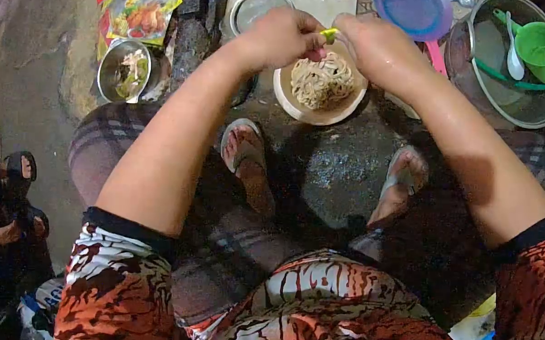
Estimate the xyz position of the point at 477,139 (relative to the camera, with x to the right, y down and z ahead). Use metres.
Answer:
(0.203, -0.038, 0.226)

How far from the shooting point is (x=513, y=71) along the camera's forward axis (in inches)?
18.17

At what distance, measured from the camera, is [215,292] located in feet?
1.130

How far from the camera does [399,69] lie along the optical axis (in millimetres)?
261

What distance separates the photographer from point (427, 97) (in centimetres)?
25.1

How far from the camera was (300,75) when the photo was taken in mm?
694

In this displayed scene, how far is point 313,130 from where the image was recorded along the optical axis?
0.701 meters

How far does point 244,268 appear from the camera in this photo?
36.3 cm

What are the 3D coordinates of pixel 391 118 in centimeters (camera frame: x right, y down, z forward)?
(30.9, -14.3, 68.9)

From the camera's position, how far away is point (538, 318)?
12.5 cm

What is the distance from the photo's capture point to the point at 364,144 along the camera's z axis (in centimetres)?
66.6

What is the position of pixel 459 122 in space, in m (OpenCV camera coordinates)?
(0.186, -0.054, 0.235)
